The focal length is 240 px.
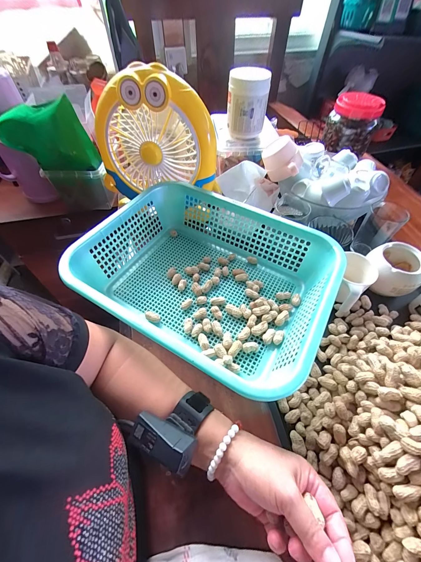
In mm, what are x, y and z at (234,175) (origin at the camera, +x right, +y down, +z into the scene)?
(50, -226, 513)

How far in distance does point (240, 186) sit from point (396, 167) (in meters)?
1.752

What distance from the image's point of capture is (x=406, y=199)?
64.1 centimetres

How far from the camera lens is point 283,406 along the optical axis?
1.118 ft

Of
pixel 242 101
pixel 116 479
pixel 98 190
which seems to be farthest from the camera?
pixel 98 190

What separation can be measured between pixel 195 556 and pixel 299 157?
25.32 inches

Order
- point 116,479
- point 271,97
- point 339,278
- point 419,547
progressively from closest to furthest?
point 116,479, point 419,547, point 339,278, point 271,97

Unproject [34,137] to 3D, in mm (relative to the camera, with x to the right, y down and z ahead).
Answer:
(-380, -309, 517)

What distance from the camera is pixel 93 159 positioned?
0.593m

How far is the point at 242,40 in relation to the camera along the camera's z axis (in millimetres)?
1107

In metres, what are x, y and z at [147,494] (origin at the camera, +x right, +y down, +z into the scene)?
(-0.074, 0.249, 0.281)

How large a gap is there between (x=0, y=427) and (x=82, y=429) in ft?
0.194

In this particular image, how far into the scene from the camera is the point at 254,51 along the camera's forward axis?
3.860 feet

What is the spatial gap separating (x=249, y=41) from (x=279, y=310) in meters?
1.382

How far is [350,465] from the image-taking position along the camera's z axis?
283 millimetres

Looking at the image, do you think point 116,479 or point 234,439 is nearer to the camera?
point 116,479

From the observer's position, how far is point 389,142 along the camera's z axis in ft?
4.758

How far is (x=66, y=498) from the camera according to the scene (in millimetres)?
169

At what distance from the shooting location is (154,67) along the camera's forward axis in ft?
1.263

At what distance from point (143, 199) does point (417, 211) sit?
0.692 meters

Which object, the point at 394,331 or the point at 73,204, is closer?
the point at 394,331

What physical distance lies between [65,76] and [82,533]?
1214mm
